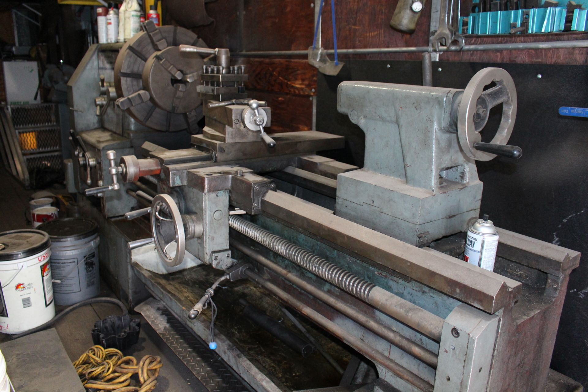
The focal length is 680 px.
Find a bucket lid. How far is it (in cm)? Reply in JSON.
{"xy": [69, 228], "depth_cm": 305.5}
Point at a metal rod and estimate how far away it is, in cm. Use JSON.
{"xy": [345, 280], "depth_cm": 176.3}
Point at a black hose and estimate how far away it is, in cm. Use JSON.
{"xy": [74, 308], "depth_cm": 295.2}
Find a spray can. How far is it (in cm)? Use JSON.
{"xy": [481, 244], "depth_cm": 169.8}
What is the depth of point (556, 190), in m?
2.015
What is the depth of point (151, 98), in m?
2.850
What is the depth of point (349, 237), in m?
1.759
